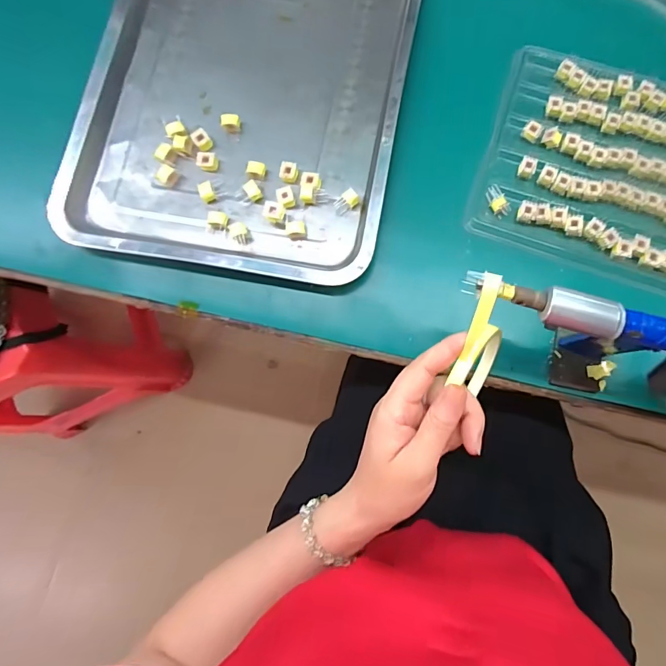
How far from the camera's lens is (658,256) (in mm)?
330

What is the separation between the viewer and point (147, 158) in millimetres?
417

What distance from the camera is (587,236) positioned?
1.128ft

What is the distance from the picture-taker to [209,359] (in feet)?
3.655

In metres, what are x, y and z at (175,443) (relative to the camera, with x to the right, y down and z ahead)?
(-0.373, 0.261, 1.143)

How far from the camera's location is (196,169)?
410 millimetres

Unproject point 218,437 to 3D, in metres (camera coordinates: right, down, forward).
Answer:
(-0.275, 0.251, 1.152)

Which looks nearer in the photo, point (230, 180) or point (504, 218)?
point (504, 218)

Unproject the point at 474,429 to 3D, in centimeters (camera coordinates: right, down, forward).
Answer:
(9.3, 6.0, 27.0)

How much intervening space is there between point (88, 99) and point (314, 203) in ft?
0.766

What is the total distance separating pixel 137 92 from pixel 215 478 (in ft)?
3.188

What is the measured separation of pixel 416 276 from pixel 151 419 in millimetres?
920

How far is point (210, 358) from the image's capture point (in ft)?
3.657

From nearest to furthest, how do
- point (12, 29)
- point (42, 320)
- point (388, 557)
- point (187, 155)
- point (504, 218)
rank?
1. point (388, 557)
2. point (504, 218)
3. point (187, 155)
4. point (42, 320)
5. point (12, 29)

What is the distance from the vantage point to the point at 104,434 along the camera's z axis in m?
1.111

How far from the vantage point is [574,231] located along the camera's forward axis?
0.345m

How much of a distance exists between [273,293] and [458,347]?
0.192m

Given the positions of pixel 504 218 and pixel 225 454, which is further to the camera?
pixel 225 454

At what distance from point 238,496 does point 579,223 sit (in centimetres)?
107.9

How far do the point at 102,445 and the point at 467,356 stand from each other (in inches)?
42.76

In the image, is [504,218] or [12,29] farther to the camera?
[12,29]

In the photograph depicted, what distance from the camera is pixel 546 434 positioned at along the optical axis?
0.454 meters

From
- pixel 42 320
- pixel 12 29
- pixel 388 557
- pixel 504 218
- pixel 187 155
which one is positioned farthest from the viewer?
pixel 12 29
